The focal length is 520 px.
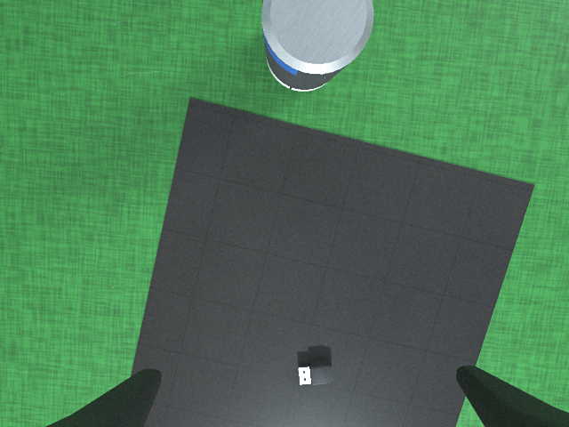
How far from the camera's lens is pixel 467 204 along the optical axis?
1.284 ft

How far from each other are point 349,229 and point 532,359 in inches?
7.24

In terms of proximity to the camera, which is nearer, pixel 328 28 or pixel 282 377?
pixel 328 28

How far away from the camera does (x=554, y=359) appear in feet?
1.361

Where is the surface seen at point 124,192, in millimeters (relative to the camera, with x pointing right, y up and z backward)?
(-119, 16, -386)

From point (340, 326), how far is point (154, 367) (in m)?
0.151

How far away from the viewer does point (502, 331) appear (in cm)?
41.0

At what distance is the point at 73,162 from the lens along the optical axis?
1.253ft

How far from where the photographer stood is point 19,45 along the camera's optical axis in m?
0.368

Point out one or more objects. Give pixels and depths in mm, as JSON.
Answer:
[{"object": "can", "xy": [314, 38], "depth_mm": 242}, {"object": "plug", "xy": [316, 373], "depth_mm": 401}]

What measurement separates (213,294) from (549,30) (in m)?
0.315

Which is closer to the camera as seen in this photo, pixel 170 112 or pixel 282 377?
pixel 170 112

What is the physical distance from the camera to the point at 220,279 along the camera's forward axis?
39.8 centimetres

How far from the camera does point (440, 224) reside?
394mm

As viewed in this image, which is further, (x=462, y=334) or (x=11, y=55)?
(x=462, y=334)

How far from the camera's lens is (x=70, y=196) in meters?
0.386

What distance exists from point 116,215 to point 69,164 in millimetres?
50

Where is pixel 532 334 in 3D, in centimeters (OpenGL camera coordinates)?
(19.7, -9.6, -41.1)
